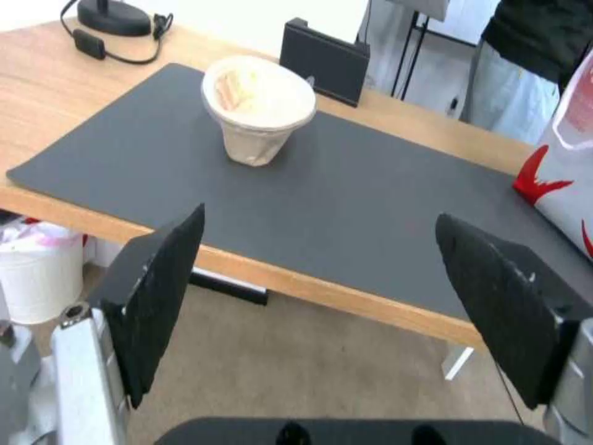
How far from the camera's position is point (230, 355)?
44.56 inches

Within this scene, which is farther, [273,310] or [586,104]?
[273,310]

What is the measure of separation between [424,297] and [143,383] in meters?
0.306

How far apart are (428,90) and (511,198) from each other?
279.4cm

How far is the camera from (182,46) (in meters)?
0.703

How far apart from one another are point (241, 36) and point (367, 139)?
18.57 inches

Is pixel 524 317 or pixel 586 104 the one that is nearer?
pixel 524 317

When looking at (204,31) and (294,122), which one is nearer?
(294,122)

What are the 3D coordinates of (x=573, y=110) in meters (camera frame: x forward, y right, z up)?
(0.424, 0.400, 0.125)

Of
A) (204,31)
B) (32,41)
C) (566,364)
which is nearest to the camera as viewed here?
(566,364)

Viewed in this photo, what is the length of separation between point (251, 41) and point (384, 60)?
2505 mm

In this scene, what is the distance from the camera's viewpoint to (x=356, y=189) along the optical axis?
0.442m

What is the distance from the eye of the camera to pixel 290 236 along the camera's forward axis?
340mm

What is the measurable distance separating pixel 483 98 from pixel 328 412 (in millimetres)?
1143

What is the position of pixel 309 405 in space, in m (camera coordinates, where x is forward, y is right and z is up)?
(1.066, 0.053, -0.473)

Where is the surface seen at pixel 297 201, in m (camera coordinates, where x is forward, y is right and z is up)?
(0.387, 0.004, 0.025)

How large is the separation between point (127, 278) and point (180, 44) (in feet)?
2.417

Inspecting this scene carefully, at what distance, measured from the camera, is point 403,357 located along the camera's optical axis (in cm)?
129.1

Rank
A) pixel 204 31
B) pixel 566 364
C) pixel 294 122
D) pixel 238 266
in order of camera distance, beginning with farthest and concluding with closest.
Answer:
pixel 204 31, pixel 294 122, pixel 238 266, pixel 566 364

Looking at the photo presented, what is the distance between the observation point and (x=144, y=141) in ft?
1.271

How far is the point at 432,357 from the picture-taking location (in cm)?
133.6

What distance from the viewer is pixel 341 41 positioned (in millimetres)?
667

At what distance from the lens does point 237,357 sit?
1130mm
